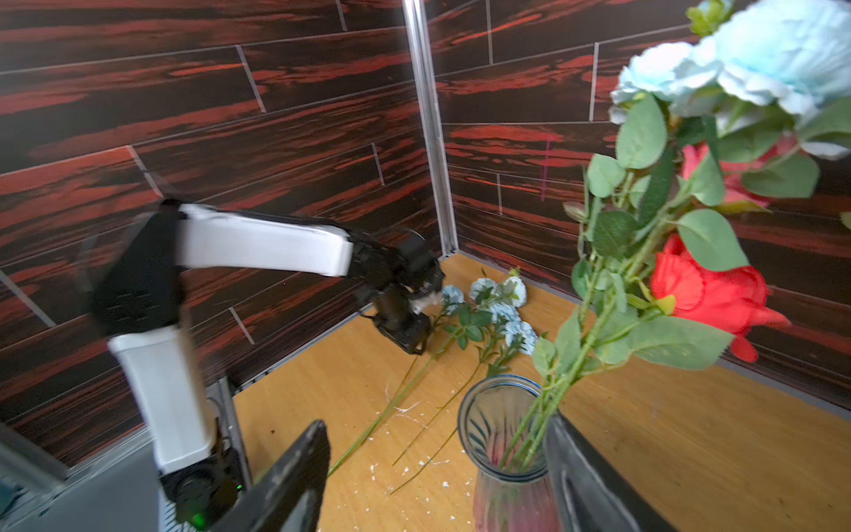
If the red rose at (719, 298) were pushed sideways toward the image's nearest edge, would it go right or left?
right
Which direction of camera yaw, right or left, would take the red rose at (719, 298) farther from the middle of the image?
left
